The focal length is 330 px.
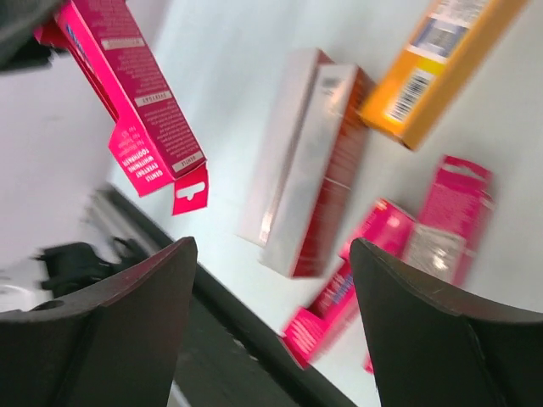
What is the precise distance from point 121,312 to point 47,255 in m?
0.421

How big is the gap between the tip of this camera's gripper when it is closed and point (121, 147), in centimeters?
10.0

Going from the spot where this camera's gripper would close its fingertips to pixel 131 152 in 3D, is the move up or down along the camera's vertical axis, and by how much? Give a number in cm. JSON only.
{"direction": "up", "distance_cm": 4.6}

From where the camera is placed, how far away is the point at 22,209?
644 mm

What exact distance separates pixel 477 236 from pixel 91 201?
733 millimetres

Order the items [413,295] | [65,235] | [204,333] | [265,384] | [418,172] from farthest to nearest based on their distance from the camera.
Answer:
[65,235]
[204,333]
[265,384]
[418,172]
[413,295]

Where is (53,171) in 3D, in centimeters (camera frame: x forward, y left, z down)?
(65.3, 44.2, -6.7)

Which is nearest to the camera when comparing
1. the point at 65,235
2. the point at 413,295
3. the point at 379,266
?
the point at 413,295

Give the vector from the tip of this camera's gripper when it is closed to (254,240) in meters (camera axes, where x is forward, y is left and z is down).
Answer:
(0.174, 0.019, 0.017)

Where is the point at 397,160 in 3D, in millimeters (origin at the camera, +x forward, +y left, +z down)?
(304, -112, -41)

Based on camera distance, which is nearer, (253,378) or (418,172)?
(418,172)

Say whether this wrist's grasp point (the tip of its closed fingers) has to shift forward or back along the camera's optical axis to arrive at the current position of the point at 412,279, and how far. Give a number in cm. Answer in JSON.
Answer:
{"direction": "back", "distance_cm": 5.5}

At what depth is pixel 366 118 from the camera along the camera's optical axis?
28.7cm

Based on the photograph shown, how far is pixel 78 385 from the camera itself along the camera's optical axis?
2.57 inches

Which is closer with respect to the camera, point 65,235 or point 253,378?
point 253,378

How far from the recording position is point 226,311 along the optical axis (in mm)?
421

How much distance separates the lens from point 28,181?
0.630m

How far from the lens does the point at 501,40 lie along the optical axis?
0.264 meters

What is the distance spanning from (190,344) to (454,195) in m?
0.369

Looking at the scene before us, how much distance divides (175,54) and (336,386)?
0.578m

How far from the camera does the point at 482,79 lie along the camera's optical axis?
0.268m

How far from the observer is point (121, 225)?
617mm

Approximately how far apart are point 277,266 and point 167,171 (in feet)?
0.515

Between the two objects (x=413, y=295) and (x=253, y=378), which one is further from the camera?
(x=253, y=378)

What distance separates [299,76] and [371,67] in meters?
0.078

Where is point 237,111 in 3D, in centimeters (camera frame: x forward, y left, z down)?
(45.9, 5.2, -13.0)

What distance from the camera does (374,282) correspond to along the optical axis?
11.4cm
